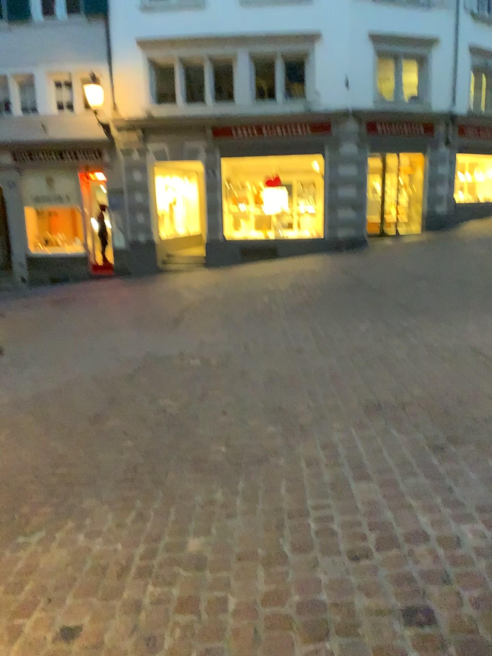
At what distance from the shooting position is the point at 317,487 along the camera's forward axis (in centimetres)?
253

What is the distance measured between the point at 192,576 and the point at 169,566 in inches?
5.1

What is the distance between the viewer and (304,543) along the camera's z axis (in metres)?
2.12

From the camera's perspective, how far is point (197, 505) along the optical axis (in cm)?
255

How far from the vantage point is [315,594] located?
6.01ft

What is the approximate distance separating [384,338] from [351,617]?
11.5 ft

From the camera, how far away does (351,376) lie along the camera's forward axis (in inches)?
160

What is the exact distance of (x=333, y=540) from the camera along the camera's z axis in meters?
2.10

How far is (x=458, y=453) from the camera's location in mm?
2639

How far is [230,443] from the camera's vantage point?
3.19m

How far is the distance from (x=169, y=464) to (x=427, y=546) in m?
1.53

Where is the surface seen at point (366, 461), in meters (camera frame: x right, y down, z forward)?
(0.61, 0.70, 2.70)

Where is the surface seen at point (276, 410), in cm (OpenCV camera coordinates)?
(21, 59, 362)

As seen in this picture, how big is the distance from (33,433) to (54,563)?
177 centimetres

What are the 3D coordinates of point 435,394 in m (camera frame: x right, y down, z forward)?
(1.22, 0.47, 3.47)

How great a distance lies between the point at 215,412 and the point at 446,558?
207 centimetres

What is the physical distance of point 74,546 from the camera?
2352 millimetres
